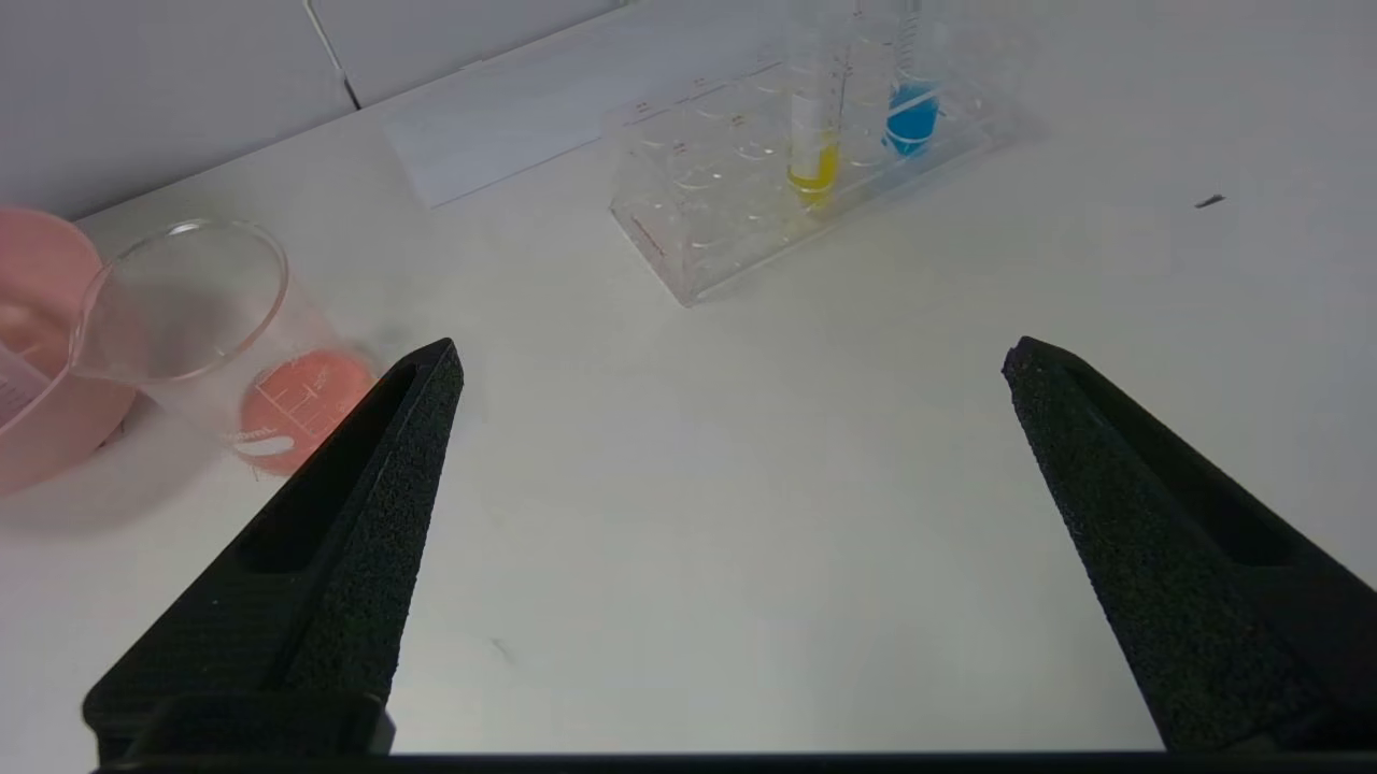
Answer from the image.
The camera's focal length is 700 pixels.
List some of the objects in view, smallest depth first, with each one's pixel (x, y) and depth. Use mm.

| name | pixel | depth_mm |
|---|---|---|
| clear test tube | [817, 42] | 323 |
| clear glass beaker | [209, 319] | 329 |
| pink plastic container | [47, 266] | 356 |
| clear test tube | [911, 120] | 402 |
| white paper sheet | [496, 119] | 460 |

